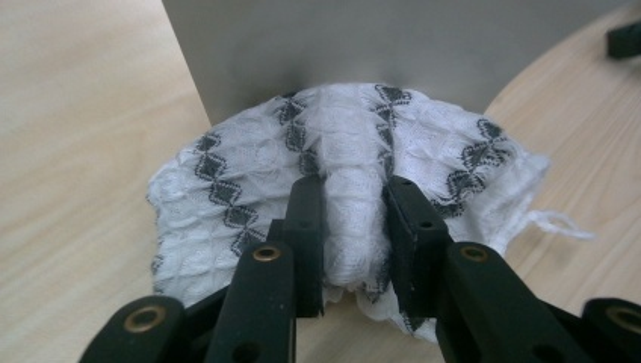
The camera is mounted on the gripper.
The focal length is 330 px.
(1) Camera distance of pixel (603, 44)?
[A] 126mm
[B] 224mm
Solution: B
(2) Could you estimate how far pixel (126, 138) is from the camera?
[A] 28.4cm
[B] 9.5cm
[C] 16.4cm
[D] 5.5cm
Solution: C
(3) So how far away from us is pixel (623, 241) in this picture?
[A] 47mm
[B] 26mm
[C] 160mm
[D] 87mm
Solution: C
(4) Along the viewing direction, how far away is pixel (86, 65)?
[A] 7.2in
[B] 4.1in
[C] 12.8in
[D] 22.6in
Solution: A
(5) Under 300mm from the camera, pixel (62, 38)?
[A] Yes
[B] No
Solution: A
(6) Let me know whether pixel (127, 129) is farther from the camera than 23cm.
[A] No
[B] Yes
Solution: A
